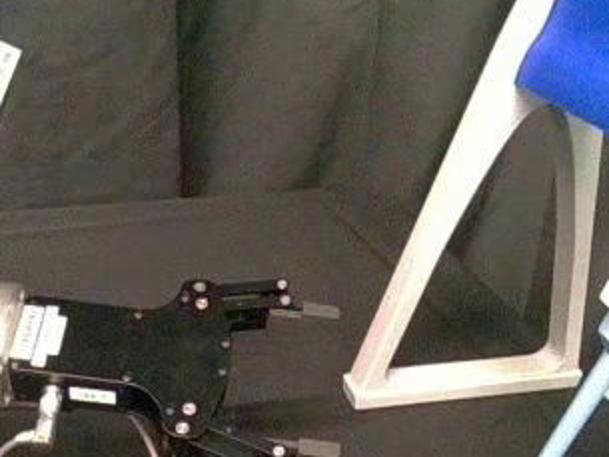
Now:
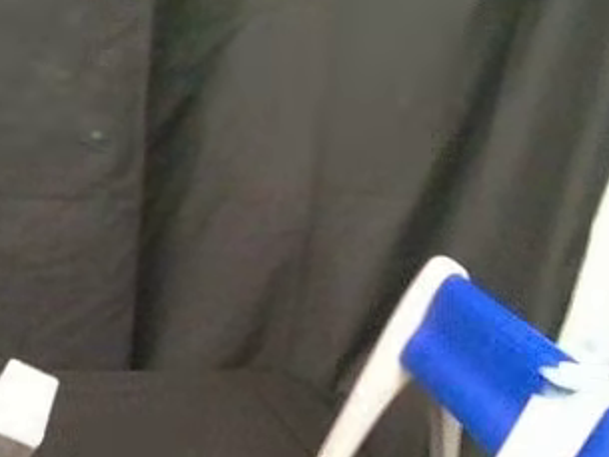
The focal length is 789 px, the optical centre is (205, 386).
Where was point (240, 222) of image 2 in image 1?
out of view
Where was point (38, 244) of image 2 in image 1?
[58, 42]
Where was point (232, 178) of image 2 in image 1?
out of view
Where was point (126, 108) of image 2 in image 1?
out of view
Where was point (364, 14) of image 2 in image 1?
out of view
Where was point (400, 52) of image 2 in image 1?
out of view
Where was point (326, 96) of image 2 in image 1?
out of view
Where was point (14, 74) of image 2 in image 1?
out of view
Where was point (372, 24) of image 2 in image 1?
out of view
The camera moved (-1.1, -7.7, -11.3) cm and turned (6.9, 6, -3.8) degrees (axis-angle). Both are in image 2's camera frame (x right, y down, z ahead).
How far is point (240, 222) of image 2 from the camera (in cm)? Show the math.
Match in image 1: out of view, so can't triangulate
Estimated depth ≈ 83.5 cm
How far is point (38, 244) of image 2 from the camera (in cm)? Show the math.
Match in image 1: (58, 42)
Lens distortion: small
Without the rotation = (58, 42) rotated by (-6.9, -6, 3.8) degrees = (-1, 132)
Shift in y = 132 − 244 = -112 px
Pixels from centre = 132 − 386 = -254 px
Depth = (focal length × move down − pixels from centre × move ahead) / shift = (789 × (-7.7) − (-254) × (-11.3)) / (-112) = (-6075.3 − 2870.2) / (-112) = -8945.5 / (-112) = 79.9 cm
